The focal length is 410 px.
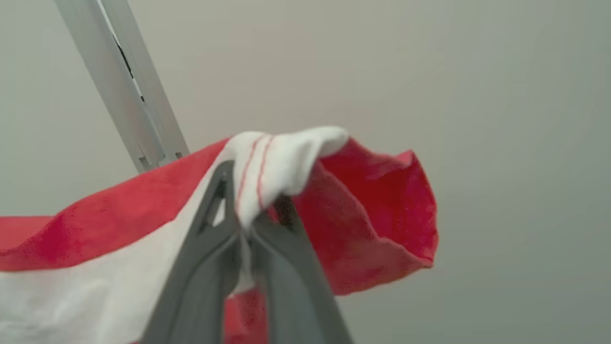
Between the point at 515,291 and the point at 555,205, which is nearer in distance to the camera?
the point at 555,205

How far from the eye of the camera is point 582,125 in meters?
0.41

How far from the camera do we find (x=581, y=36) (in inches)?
14.68

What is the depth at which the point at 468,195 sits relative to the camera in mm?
462

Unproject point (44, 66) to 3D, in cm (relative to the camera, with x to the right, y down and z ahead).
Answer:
(-30.0, -12.1, 42.8)

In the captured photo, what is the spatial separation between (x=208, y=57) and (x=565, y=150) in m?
0.35

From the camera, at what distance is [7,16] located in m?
0.40

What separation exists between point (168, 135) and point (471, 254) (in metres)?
0.36

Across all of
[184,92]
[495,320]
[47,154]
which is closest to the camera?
[184,92]

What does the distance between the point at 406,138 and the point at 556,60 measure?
0.452 feet

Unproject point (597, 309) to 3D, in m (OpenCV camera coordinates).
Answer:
(0.317, 0.150, 0.522)

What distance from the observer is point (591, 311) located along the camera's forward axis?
52.4 centimetres

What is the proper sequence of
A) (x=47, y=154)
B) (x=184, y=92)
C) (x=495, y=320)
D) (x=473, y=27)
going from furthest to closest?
(x=495, y=320) > (x=47, y=154) > (x=184, y=92) > (x=473, y=27)

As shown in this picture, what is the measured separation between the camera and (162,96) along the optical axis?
0.43m

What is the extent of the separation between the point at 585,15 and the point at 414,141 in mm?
169

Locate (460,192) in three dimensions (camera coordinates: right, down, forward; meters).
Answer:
(0.156, 0.020, 0.461)

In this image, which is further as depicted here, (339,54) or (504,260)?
(504,260)

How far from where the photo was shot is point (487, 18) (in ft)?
1.22

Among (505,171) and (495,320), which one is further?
(495,320)

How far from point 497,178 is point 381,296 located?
202mm

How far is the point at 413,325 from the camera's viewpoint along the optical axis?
1.861ft

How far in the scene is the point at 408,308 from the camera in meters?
0.55

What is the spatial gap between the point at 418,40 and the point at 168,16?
0.24 meters
